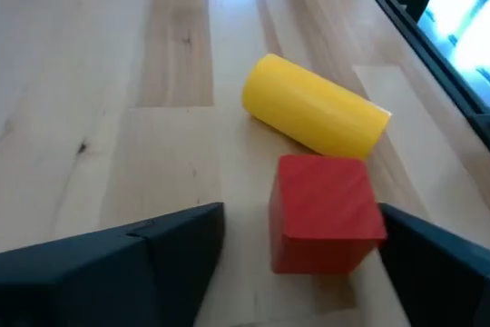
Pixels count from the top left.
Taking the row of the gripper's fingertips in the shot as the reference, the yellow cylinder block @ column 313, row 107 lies above it.
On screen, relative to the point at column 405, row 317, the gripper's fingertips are higher.
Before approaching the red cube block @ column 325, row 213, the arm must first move 0.6 cm right and 1.4 cm up.
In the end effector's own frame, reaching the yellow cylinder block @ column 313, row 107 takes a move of 0.8 cm right, 3.7 cm up and 2.2 cm forward.
